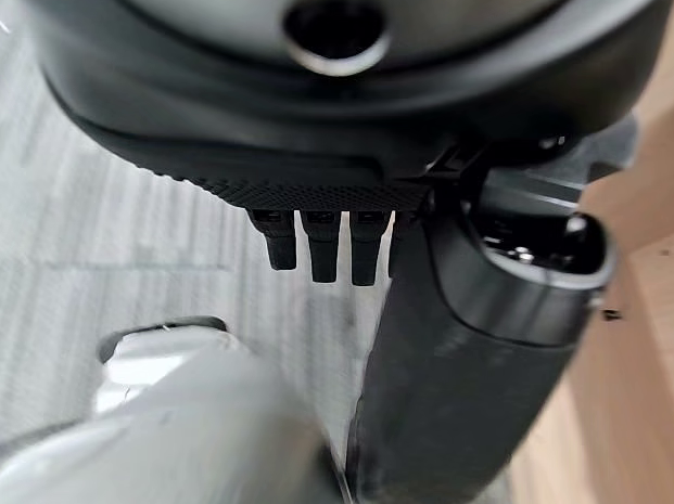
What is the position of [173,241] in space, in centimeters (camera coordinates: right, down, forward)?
(-33.1, -2.2, 69.0)

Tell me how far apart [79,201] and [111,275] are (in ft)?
0.620

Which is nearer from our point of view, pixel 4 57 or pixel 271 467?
pixel 271 467

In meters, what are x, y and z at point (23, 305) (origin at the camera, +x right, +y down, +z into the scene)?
(-0.566, 0.097, 0.620)

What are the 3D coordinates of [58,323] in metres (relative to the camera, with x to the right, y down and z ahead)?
(-0.498, 0.129, 0.611)

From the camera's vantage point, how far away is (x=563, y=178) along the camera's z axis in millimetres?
56

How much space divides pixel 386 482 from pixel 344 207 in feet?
0.247

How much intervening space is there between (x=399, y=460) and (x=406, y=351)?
32 millimetres

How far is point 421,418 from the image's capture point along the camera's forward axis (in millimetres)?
69

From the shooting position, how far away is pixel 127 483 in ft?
0.451

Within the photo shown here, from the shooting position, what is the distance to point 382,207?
8.5 centimetres

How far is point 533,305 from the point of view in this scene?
52 millimetres

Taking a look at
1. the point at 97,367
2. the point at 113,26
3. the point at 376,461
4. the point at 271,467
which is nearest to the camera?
the point at 113,26

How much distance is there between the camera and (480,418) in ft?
0.212

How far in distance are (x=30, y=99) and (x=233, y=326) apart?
2.458 ft

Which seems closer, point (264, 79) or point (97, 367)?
point (264, 79)

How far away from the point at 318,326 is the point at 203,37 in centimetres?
62.0

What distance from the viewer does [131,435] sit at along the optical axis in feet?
0.496

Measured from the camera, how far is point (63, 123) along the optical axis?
2.604 ft

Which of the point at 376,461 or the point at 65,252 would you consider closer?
the point at 376,461

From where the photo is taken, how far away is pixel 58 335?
60.3 centimetres

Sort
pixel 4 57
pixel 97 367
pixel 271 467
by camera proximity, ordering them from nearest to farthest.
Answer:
pixel 271 467 < pixel 97 367 < pixel 4 57

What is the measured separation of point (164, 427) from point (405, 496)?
4.88 inches
